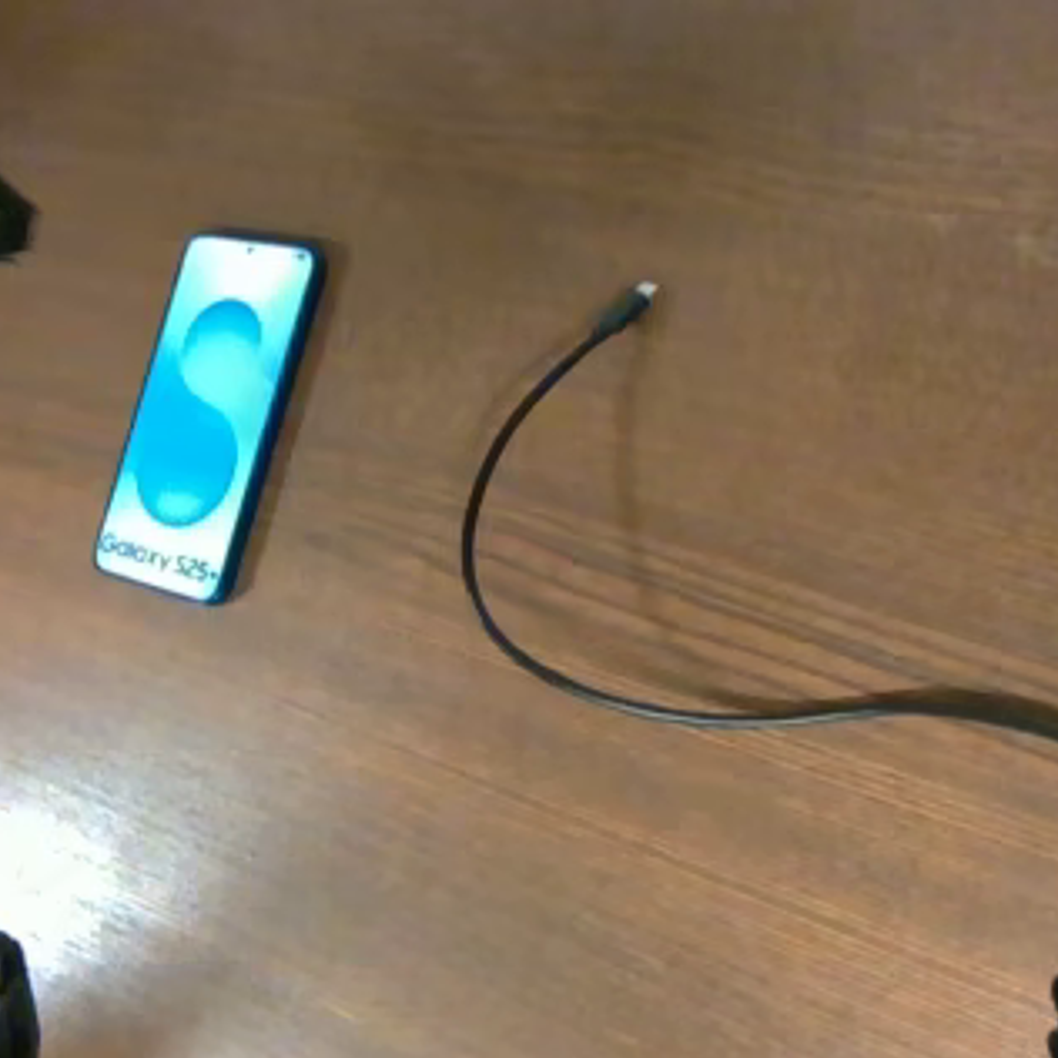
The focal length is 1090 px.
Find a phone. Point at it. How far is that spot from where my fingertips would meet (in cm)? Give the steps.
Where the fingertips would meet: at (560, 998), depth ≈ 9.5 cm
Phone: at (242, 306), depth ≈ 47.2 cm
Forward = object depth − fingertip depth = 47.2 − 9.5 = 37.7 cm
Right of the fingertips ≈ -13.9 cm
Down from the fingertips ≈ -16.2 cm
Total distance = √(forward² + right² + down²) = √(37.7² + (-13.9)² + (-16.2)²) = 43.3 cm
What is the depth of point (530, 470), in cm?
42.1
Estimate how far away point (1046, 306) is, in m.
0.363
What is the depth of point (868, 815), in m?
0.359
